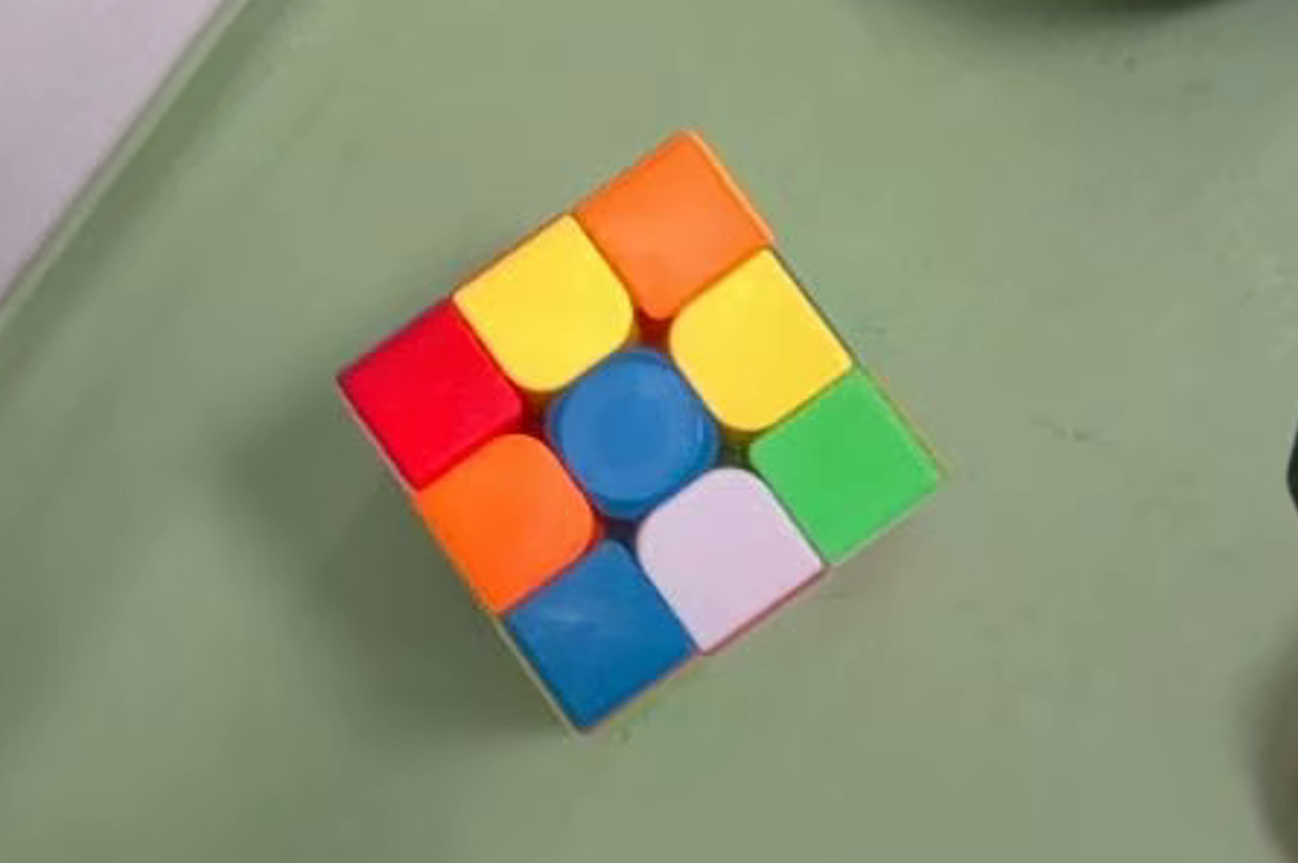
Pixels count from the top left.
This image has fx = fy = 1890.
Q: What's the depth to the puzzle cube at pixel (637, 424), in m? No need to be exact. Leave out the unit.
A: 0.23
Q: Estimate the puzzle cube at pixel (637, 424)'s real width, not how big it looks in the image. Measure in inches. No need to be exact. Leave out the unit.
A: 2
